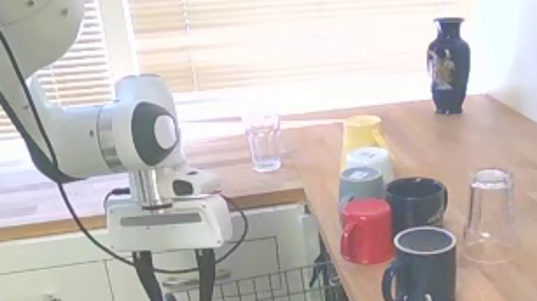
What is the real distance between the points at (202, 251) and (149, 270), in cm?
10.2
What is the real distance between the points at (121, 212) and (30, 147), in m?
0.19
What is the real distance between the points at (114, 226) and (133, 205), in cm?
5.2
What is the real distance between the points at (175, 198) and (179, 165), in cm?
4.9
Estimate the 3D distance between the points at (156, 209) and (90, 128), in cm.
16.6
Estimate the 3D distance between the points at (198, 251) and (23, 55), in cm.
39.0
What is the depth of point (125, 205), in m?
1.03
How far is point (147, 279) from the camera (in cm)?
105.8
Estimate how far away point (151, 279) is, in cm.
105.7
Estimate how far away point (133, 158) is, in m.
0.89
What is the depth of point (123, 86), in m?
0.95
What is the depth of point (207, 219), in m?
0.99
